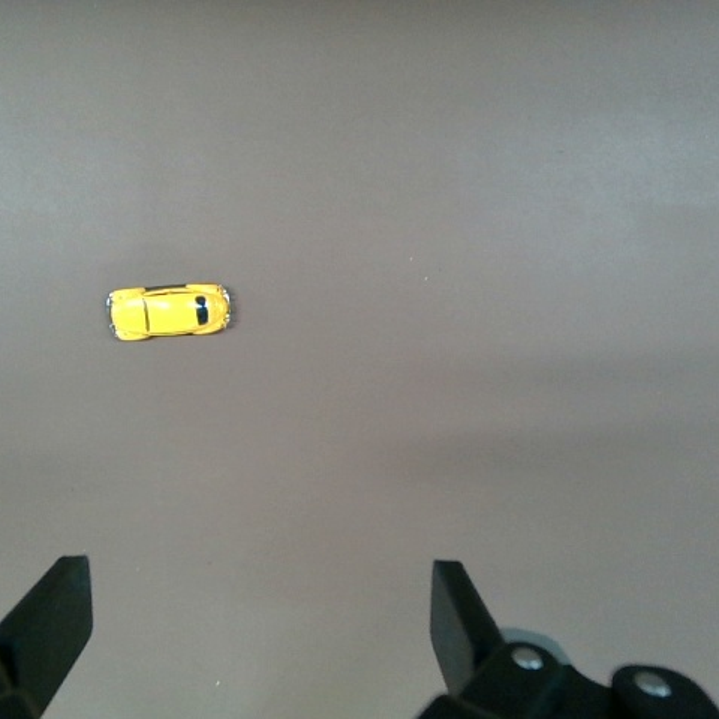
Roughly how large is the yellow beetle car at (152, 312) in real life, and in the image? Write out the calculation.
Real span ≈ 10.9 cm
Edges: (109, 316), (230, 306)
Span in pixels = √((230 − 109)² + (316 − 306)²) = 121 px
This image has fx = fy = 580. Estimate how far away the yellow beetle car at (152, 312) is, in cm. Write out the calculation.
Depth = focal length × real span / span in pixels = 580 × 10.9 / 121 = 52.2 cm
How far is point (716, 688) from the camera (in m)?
0.625
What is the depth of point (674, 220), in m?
0.535
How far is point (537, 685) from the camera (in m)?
0.098
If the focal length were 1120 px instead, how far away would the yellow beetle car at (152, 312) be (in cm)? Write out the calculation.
Depth = focal length × real span / span in pixels = 1120 × 10.9 / 121 = 100.9 cm
